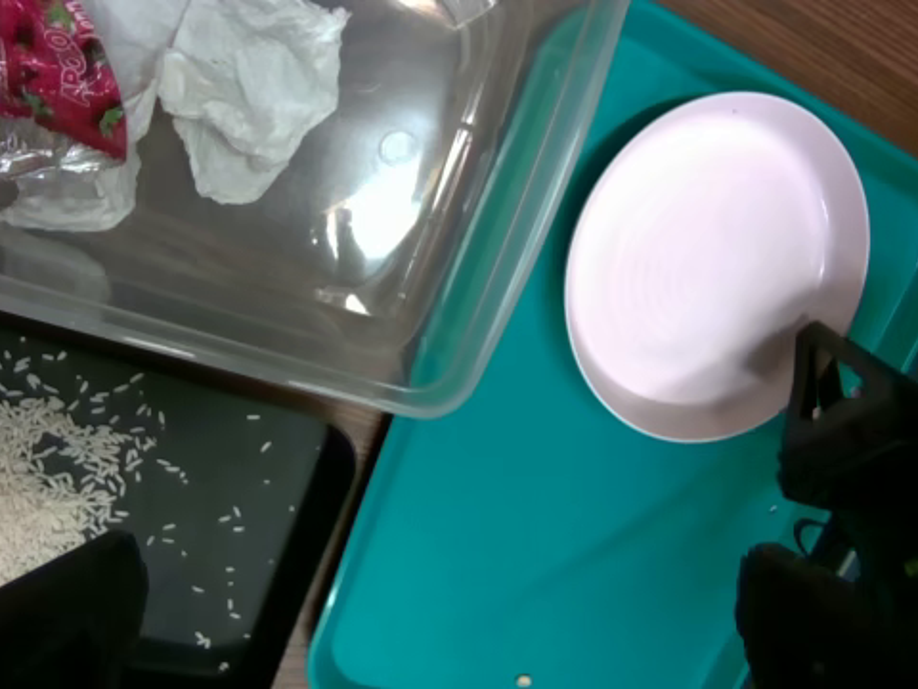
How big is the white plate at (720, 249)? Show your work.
Physical span ~ 18.8 cm
Edge pixels: (602, 400), (825, 129)
Apparent span = sqrt((825 - 602)**2 + (400 - 129)**2) = 351 px
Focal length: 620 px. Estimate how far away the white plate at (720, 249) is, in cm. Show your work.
Depth = focal length * physical span / apparent span = 620 * 18.8 / 351 = 33.2 cm
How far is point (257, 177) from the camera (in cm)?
26.7
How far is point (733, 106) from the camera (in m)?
0.313
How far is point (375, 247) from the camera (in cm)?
30.0
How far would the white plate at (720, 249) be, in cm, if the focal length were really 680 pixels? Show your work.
Depth = focal length * physical span / apparent span = 680 * 18.8 / 351 = 36.4 cm
